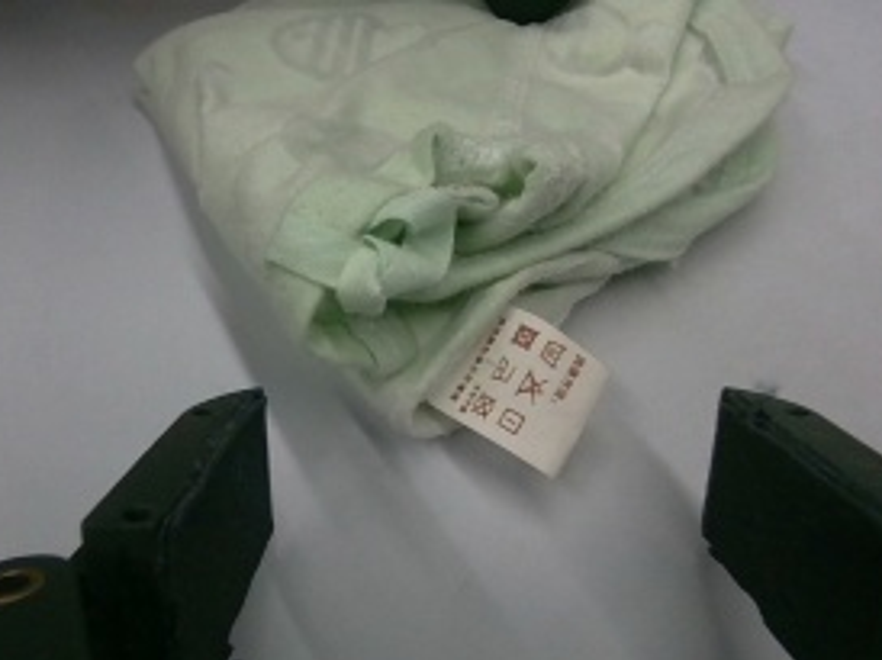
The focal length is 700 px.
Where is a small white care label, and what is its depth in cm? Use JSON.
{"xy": [519, 394], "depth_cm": 12.2}
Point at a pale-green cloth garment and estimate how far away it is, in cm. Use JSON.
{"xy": [449, 162], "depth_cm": 12.1}
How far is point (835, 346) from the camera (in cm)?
12.6
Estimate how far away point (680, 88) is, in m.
0.149
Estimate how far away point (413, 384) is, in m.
0.122
